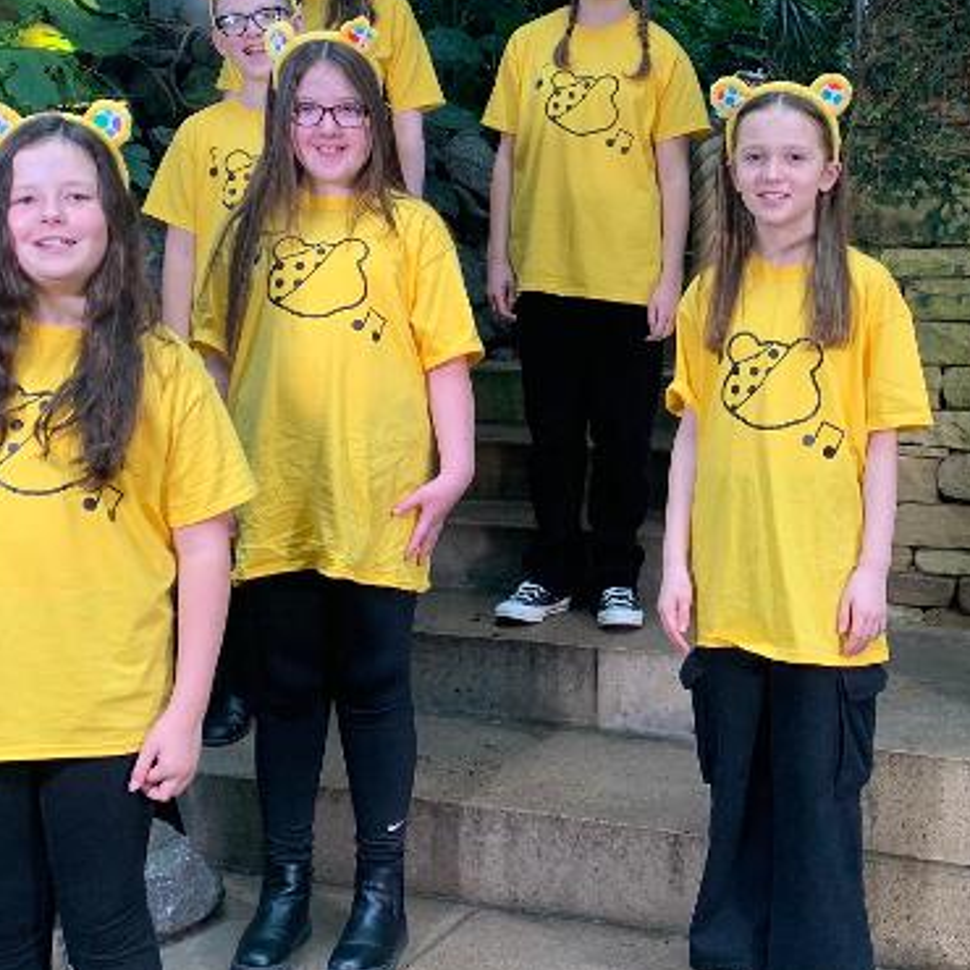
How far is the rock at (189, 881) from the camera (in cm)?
334.6
